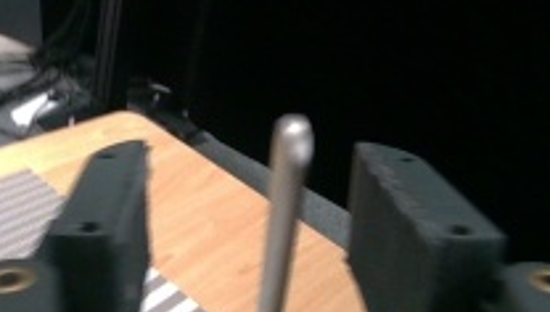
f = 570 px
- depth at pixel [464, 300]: 0.079 m
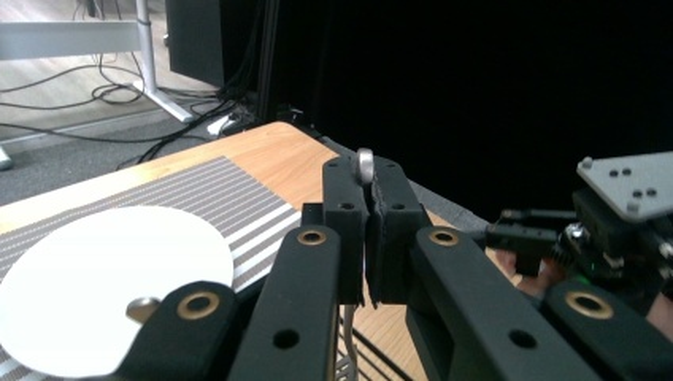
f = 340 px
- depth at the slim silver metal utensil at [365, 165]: 0.104 m
